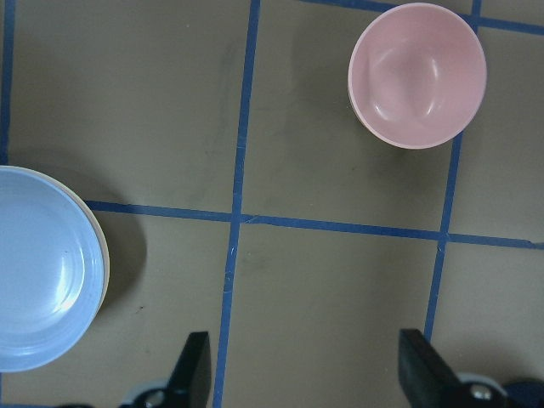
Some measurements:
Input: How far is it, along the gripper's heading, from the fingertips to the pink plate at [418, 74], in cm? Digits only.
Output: 27.4
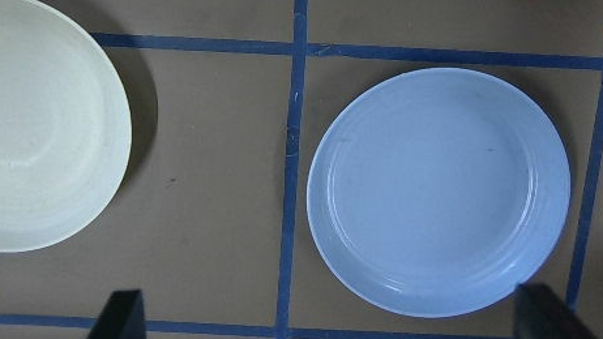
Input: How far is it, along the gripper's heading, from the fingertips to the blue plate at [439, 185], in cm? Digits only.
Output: 31.4
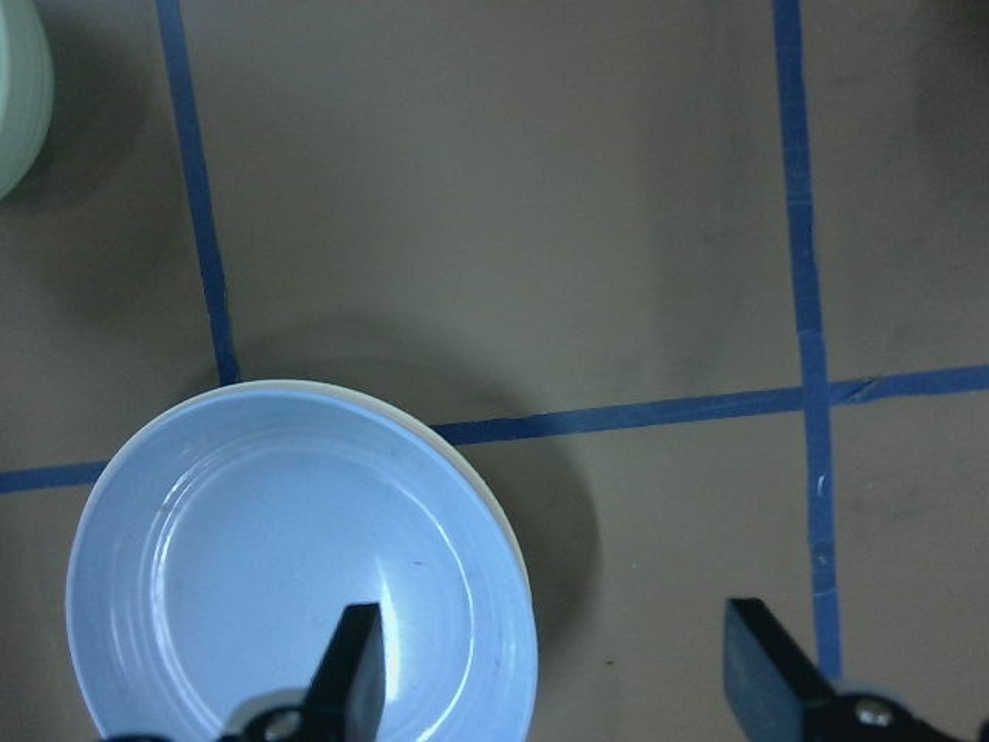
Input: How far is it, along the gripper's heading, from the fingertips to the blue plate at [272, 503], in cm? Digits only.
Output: 14.5
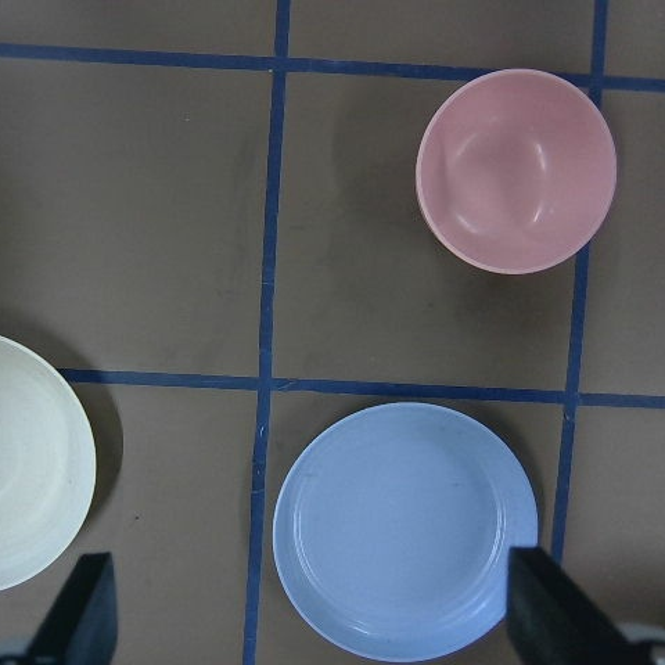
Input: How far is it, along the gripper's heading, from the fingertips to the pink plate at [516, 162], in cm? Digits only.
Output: 33.1
